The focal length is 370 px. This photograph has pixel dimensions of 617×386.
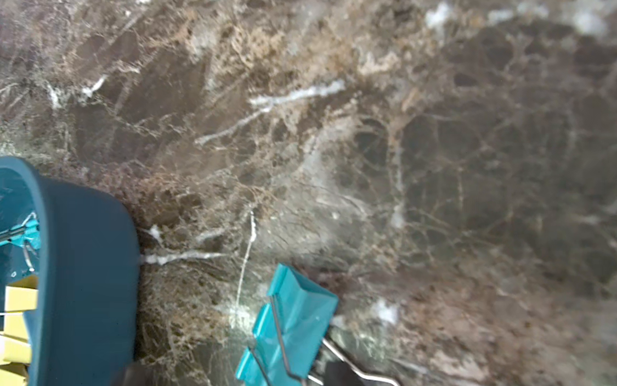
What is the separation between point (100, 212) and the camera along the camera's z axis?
0.559 ft

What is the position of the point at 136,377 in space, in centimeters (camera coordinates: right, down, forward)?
(-4.0, 4.0, 8.2)

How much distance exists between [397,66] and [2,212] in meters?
0.271

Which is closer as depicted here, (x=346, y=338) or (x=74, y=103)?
(x=346, y=338)

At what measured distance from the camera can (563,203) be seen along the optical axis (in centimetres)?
13.4

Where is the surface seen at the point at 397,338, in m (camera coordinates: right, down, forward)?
(0.030, 0.049, 0.147)

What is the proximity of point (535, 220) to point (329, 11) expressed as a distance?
109 millimetres

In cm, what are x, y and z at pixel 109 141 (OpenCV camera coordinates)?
(-13.2, -3.2, 22.1)

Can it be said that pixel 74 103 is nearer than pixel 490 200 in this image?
No

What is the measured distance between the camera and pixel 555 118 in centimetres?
13.7

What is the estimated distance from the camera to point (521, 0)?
5.65 inches

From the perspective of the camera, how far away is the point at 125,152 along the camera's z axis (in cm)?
21.4

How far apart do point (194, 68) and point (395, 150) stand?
0.118 metres

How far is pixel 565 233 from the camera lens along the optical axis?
0.438ft

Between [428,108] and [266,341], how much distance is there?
0.105 metres

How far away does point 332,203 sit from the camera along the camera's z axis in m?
0.161

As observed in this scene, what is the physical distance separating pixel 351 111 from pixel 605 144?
7.8cm

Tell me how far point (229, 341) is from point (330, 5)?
152 millimetres

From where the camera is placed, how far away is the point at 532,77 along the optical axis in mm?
140

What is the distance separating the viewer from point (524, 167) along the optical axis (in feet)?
0.456

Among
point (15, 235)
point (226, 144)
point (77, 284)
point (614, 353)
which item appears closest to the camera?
point (614, 353)

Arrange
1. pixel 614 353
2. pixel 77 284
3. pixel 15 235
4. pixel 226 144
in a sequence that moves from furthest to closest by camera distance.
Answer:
pixel 15 235, pixel 226 144, pixel 77 284, pixel 614 353

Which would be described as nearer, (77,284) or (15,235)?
(77,284)
